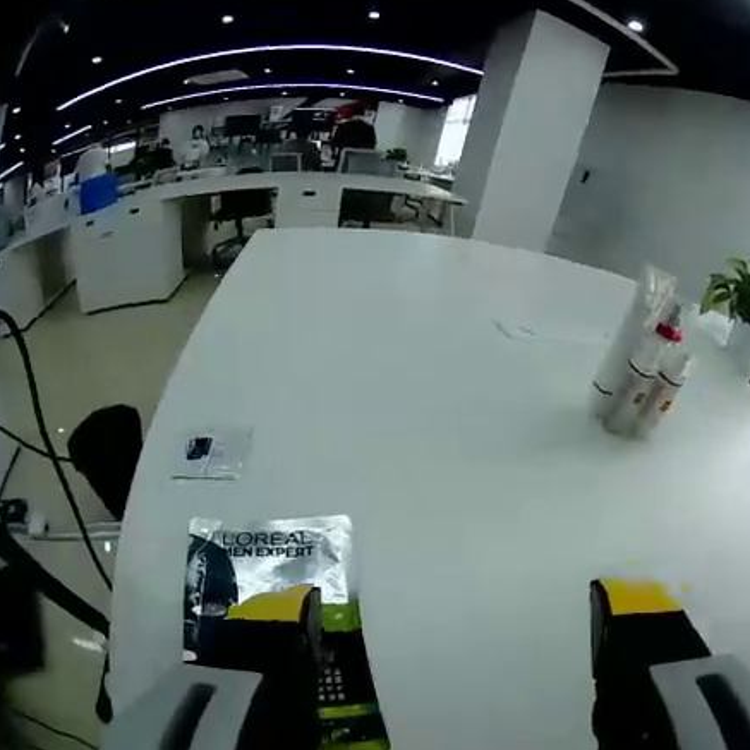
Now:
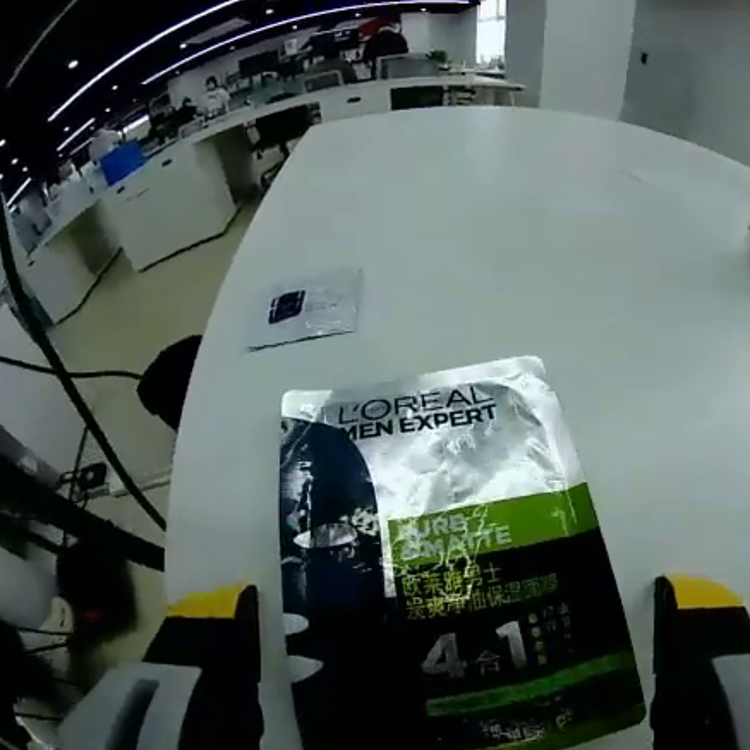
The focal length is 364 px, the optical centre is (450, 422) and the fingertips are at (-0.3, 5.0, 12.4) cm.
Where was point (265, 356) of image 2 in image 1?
[181, 485]
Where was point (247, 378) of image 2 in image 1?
[169, 500]
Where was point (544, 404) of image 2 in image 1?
[343, 549]
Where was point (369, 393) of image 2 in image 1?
[242, 527]
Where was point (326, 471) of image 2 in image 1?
[213, 571]
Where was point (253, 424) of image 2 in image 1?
[170, 533]
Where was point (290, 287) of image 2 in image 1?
[203, 433]
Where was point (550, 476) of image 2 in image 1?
[337, 594]
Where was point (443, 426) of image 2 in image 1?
[281, 556]
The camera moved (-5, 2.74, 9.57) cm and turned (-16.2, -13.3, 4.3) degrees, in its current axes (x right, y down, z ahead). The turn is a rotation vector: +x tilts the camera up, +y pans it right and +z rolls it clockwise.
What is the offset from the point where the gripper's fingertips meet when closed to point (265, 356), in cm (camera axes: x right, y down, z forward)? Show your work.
Match in image 1: (181, 485)
Lens distortion: too large to triangulate
Estimated depth ~ 17.3 cm
Right of the camera ~ -9.9 cm
Down from the camera ~ -3.5 cm
From the fingertips = (right, down, depth) - fingertips = (-9.9, -3.5, 17.3) - (-0.3, 5.0, 12.4) = (-9.6, -8.5, 4.9) cm
Would the fingertips close on that exact spot? no
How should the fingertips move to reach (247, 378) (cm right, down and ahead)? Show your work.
Match in image 1: (169, 500)
Lens distortion: too large to triangulate
Estimated depth ~ 16.4 cm
Right of the camera ~ -10.4 cm
Down from the camera ~ -2.3 cm
From the fingertips = (right, down, depth) - fingertips = (-10.4, -2.3, 16.4) - (-0.3, 5.0, 12.4) = (-10.1, -7.3, 4.0) cm
Would the fingertips close on that exact spot? no
